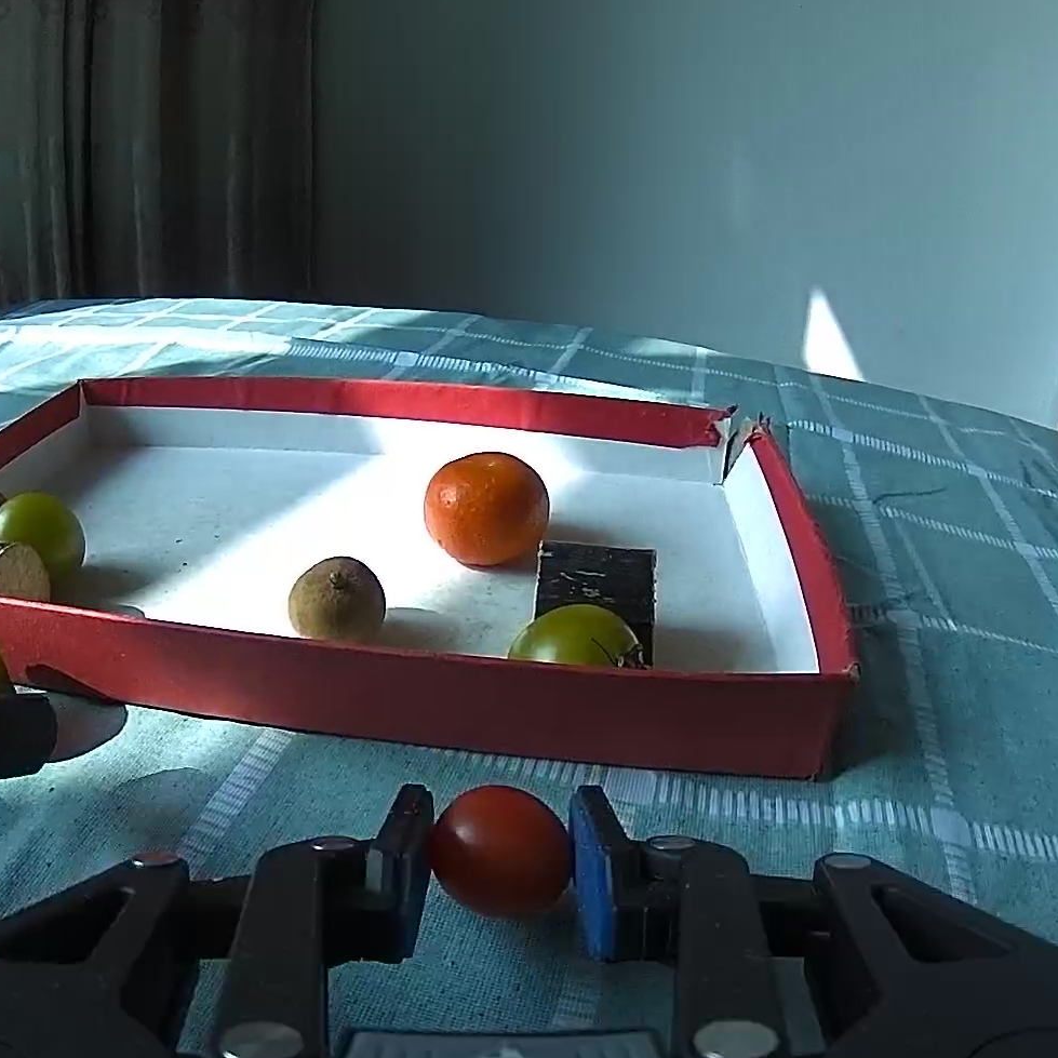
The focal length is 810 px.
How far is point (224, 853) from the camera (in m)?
0.174
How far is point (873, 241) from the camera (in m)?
0.893
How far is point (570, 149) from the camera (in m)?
1.041
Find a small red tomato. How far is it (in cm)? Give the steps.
Pixel: (498, 845)
Endpoints: (500, 786), (500, 916)
Size in pixels = 916 − 786 = 130 px
Physical size ≈ 2.2 cm
Distance = focal length × physical size / size in pixels = 810 × 2.2 / 130 = 13.7 cm
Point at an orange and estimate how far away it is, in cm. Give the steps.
Pixel: (486, 504)
Endpoints: (425, 509), (548, 509)
Size in pixels = 548 − 425 = 123 px
Physical size ≈ 4.3 cm
Distance = focal length × physical size / size in pixels = 810 × 4.3 / 123 = 28.3 cm
